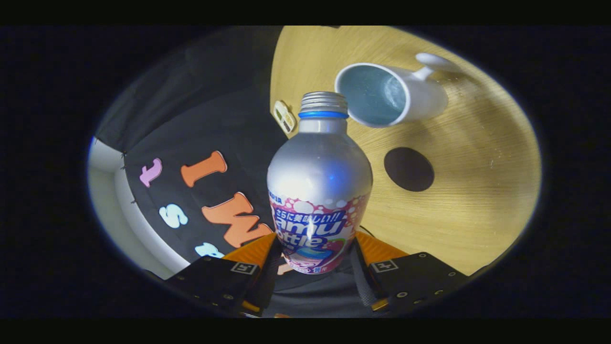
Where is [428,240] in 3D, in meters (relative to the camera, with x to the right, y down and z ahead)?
(0.266, 0.159, 0.245)

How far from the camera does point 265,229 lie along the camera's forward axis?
2.739 ft

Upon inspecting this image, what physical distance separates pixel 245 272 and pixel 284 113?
1.750ft

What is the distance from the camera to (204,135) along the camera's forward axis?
654 mm

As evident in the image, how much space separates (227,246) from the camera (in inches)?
30.07

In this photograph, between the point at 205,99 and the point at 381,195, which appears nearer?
the point at 381,195

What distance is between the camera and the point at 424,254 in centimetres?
7.1

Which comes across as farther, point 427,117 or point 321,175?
point 427,117

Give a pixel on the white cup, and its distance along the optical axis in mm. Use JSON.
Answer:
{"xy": [388, 96], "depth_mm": 157}

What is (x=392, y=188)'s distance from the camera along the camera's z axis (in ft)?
0.953

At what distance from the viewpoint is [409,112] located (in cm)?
10.3

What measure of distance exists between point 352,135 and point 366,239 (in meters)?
0.254

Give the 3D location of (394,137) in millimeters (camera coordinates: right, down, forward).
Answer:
(140, -77, 222)

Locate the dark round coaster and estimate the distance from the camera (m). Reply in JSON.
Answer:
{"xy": [409, 168], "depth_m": 0.228}

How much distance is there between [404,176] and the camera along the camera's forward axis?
0.248 meters

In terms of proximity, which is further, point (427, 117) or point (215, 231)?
point (215, 231)

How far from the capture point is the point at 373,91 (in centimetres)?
15.0

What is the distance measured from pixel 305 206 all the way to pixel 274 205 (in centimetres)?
2.4

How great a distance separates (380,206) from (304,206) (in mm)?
333
